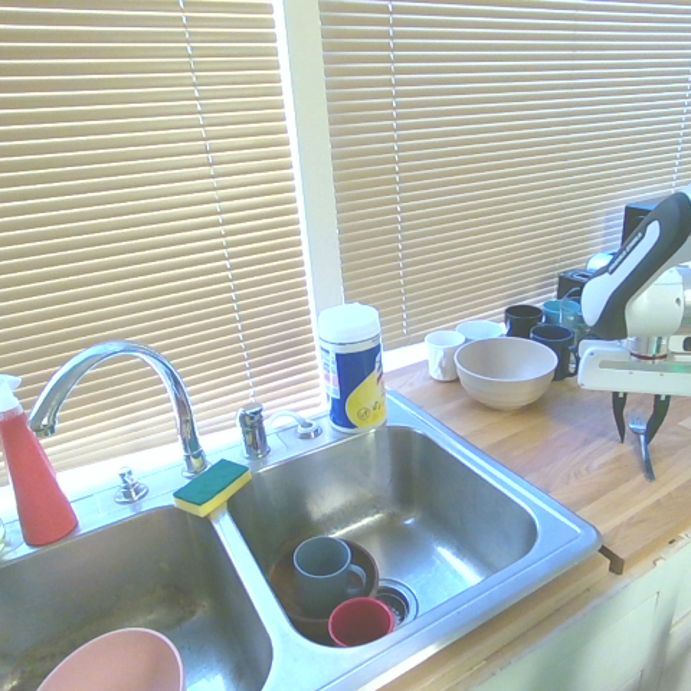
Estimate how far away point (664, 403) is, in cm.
89.9
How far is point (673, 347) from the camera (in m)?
0.84
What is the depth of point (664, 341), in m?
0.83
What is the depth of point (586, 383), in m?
0.91
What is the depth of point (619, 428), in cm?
93.4
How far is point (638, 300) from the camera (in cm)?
72.1
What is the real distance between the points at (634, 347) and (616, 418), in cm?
13.8
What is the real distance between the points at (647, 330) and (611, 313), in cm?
6.2
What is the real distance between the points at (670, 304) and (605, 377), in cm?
20.9
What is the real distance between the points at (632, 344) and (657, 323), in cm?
12.7
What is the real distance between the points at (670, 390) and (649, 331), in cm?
19.0
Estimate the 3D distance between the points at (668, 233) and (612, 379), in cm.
35.7
